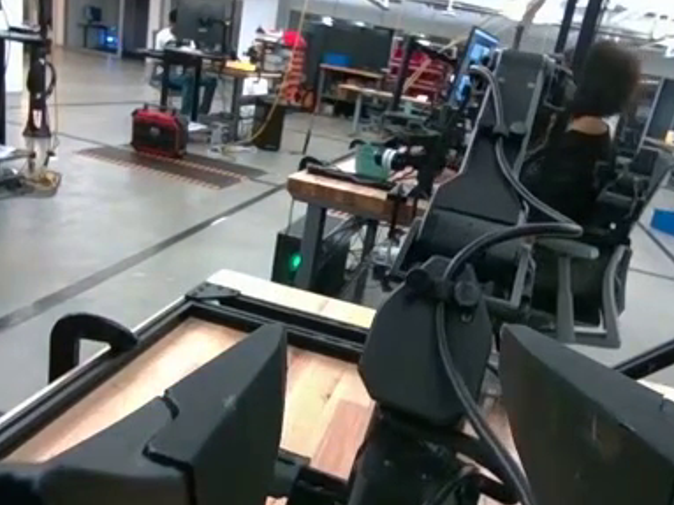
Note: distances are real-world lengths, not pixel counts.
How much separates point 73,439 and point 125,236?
325.5cm

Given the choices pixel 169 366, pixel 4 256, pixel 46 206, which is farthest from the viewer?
pixel 46 206

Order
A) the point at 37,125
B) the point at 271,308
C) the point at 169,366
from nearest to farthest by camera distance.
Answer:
1. the point at 169,366
2. the point at 271,308
3. the point at 37,125

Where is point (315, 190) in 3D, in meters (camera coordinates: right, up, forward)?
(-0.068, 0.201, 1.871)

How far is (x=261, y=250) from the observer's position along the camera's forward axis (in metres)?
3.746

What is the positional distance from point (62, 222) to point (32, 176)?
646 millimetres

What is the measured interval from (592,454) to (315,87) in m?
5.659

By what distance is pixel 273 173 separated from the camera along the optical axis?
551.4 cm

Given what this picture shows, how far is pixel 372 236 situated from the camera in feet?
9.440

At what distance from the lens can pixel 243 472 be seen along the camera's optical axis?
0.075 m

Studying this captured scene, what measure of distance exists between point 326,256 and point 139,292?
3.800 ft

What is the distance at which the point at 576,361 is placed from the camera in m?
0.087

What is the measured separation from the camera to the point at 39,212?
12.315 ft

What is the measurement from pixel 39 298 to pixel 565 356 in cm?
297.6

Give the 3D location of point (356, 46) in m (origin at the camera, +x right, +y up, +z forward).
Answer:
(0.183, 1.908, 5.276)

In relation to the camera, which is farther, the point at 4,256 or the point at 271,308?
the point at 4,256

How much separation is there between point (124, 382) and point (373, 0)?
5.058 m

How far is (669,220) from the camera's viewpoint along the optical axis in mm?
5359

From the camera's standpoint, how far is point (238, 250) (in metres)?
3.680

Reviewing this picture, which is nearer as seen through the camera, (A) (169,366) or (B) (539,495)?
(B) (539,495)

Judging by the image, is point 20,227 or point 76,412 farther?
point 20,227

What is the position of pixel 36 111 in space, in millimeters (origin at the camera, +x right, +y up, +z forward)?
(-2245, 1051, 4291)

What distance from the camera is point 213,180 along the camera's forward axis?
5.188 meters
